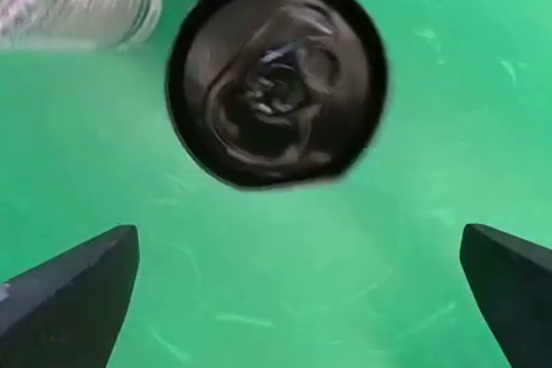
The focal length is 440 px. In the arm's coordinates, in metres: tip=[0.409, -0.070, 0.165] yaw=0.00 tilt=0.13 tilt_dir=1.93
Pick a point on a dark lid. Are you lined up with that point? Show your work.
Dark lid: pixel (276, 80)
Where the gripper would land: (301, 143)
Gap right in the picture ~ -0.011 m
Gap up in the picture ~ 0.040 m
Picture right, in the arm's axes = (cos(yaw), sin(yaw)) = (cos(0.00), sin(0.00)) = (1.000, 0.000)
Picture up, in the arm's axes = (-sin(yaw), cos(yaw)) = (0.000, 1.000)
Move = gap right * picture right + gap up * picture up = -0.011 * (1.000, 0.000) + 0.040 * (0.000, 1.000) = (-0.011, 0.040) m
New position = tip + move = (0.409, -0.070) + (-0.011, 0.040) = (0.398, -0.030) m
Distance to move = sqrt((-0.011)**2 + 0.040**2) = 0.041 m
Lined up (within 0.02 m)? 0.041 >= 0.02, so no
